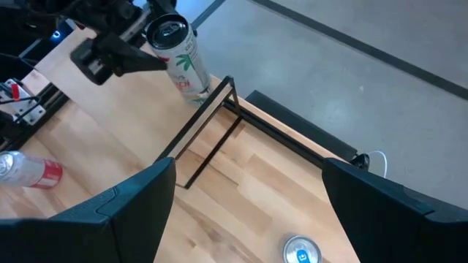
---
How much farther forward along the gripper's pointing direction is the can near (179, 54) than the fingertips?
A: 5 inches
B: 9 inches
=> B
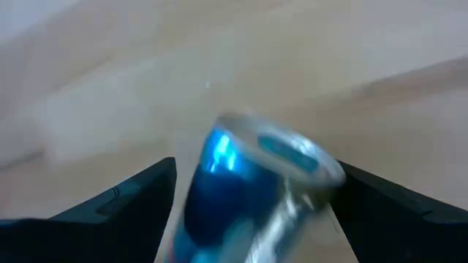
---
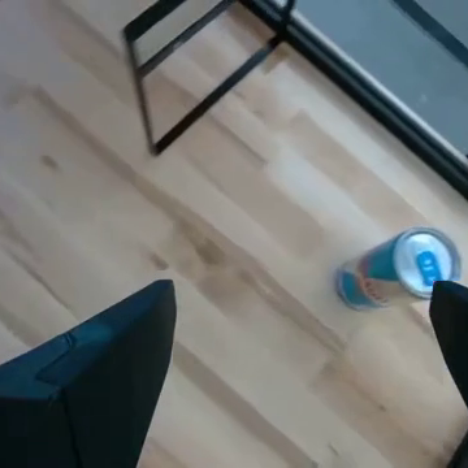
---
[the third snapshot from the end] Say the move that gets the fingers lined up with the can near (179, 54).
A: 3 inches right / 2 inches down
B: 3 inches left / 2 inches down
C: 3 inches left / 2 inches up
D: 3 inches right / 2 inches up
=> C
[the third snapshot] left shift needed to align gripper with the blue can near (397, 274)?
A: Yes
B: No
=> B
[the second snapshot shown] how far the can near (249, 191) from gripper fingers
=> 1 inch.
